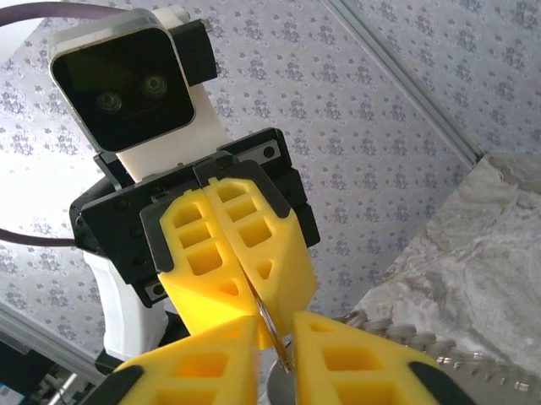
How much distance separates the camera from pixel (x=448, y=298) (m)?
Roughly 0.623 metres from the viewpoint.
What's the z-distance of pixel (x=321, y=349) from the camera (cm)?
Looks like 7.0 centimetres.
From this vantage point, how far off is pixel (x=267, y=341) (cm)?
9.5 centimetres from the camera.
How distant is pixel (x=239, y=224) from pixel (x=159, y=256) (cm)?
It comes to 2.9 centimetres.
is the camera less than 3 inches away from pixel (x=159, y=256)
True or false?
false
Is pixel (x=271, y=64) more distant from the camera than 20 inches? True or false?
true
